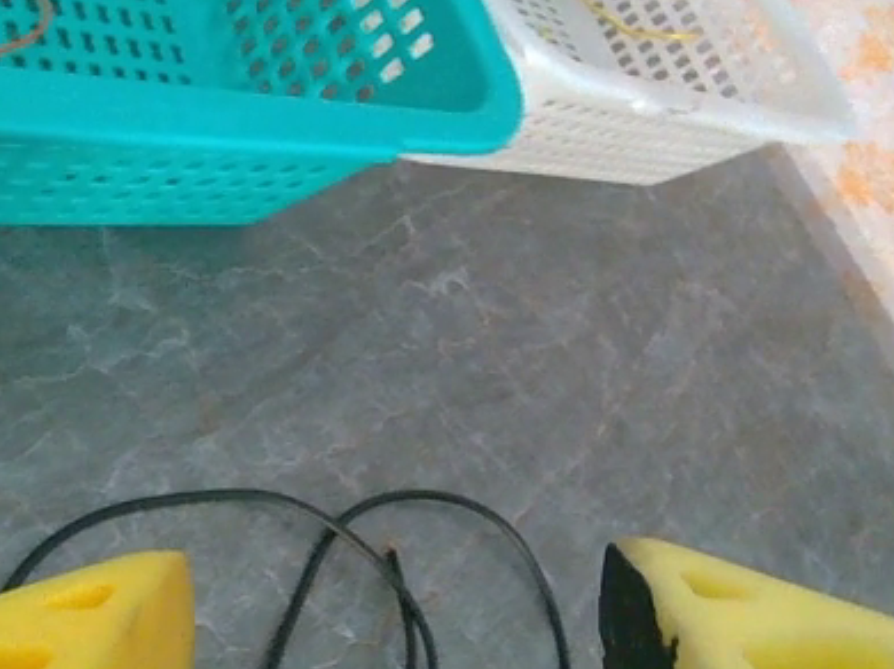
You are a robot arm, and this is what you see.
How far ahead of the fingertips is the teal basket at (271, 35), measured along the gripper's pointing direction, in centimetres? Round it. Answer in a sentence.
In the pointing direction, the distance still to close between the jaws and the teal basket at (271, 35) is 27 cm.

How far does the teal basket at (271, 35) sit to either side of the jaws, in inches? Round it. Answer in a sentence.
The TCP must translate sideways to align with the teal basket at (271, 35), by 2 in to the left.

